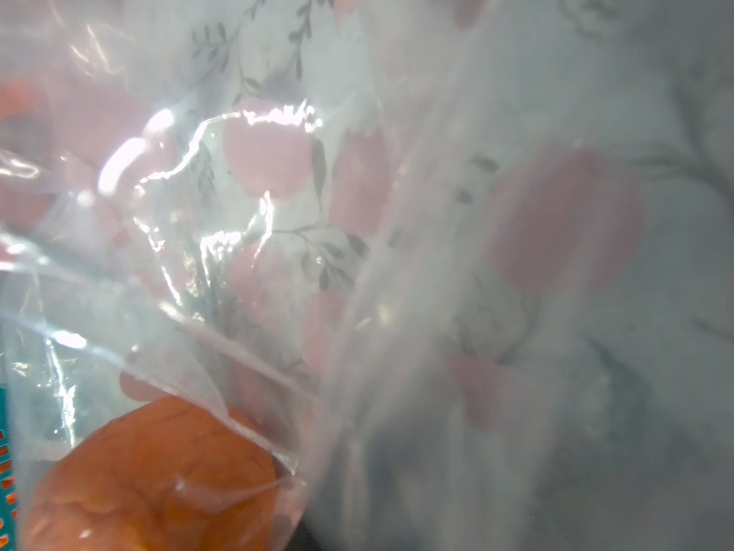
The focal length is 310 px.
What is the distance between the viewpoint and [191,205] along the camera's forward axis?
12.2 centimetres

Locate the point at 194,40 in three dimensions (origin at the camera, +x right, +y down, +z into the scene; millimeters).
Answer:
(-61, -78, 106)

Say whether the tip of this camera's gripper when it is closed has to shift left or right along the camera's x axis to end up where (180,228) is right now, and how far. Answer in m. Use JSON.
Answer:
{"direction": "left", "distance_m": 0.076}

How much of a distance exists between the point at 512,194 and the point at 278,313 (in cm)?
8.1

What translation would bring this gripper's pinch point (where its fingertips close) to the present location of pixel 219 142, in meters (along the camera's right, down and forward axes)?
(-0.051, -0.094, 0.013)

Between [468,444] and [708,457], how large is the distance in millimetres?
44

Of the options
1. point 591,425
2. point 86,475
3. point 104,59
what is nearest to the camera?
point 591,425

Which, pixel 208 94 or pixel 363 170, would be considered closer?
pixel 363 170

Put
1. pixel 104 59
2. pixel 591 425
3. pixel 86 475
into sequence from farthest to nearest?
pixel 104 59 → pixel 86 475 → pixel 591 425

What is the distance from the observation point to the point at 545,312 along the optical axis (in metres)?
0.07

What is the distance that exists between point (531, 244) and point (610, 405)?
3.4cm

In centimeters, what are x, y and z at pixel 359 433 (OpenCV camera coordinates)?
(-0.2, 4.5, 9.5)

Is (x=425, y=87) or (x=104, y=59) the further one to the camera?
(x=104, y=59)

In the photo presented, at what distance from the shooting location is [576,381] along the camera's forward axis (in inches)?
2.61

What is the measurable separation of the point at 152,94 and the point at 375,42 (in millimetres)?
101

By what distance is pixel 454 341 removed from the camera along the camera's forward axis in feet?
0.26

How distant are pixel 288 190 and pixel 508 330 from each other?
0.238 feet

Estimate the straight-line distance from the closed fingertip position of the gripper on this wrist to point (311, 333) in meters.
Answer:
0.04

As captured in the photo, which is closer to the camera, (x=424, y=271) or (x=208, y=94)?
(x=424, y=271)

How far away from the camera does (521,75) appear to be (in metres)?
0.06

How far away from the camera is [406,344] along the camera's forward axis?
85 millimetres

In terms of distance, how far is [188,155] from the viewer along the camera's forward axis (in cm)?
11.7

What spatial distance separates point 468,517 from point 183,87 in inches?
6.36

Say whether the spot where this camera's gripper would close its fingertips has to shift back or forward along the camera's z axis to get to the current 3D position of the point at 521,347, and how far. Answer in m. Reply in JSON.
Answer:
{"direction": "back", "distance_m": 0.025}

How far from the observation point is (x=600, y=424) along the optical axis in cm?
6.6

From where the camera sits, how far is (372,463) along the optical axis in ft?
0.25

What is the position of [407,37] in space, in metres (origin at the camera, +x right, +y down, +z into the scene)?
(0.009, -0.052, 0.071)
